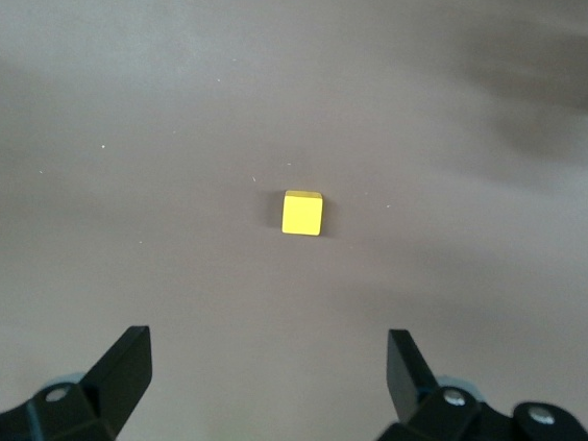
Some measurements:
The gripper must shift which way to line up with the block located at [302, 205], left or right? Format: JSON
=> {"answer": "right"}
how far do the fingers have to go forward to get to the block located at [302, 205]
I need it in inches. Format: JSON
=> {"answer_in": 14.2}
